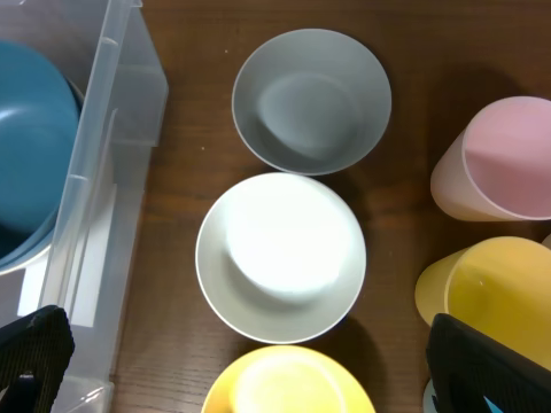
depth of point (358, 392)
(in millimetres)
250 millimetres
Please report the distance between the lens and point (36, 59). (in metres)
0.238 metres
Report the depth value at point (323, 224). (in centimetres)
29.7 centimetres
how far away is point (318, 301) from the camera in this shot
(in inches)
11.3 inches
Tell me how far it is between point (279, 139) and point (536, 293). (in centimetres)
21.0 centimetres
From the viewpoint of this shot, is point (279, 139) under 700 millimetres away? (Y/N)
Y
